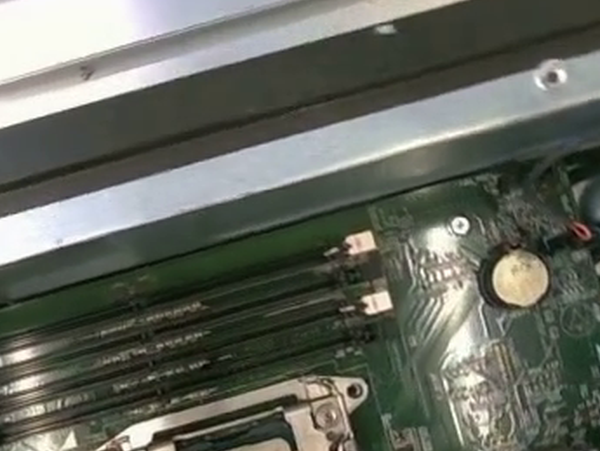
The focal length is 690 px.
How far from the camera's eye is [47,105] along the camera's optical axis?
270 millimetres

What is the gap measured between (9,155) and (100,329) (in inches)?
5.95

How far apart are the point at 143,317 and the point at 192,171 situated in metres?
0.150

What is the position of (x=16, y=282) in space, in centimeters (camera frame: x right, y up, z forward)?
(-9.8, -1.9, 22.7)

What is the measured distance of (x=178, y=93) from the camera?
0.098m

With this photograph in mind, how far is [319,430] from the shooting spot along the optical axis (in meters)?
0.236

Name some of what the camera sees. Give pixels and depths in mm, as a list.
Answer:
- coin battery [517, 275]: 255 mm

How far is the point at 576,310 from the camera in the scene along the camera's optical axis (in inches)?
10.34

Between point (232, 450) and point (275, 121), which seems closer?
point (275, 121)

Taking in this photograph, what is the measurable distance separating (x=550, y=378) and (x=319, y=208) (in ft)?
0.341

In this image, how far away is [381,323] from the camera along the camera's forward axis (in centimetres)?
23.6

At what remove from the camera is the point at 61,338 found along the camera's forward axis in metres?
0.232

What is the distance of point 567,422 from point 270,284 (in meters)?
0.118

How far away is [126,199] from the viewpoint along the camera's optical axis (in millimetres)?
96

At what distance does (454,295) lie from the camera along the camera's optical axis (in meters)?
0.256

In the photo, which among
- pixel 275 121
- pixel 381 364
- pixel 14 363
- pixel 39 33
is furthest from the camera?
pixel 39 33

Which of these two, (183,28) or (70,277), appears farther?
(183,28)

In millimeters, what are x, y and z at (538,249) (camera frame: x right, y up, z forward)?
(84, -10, 263)
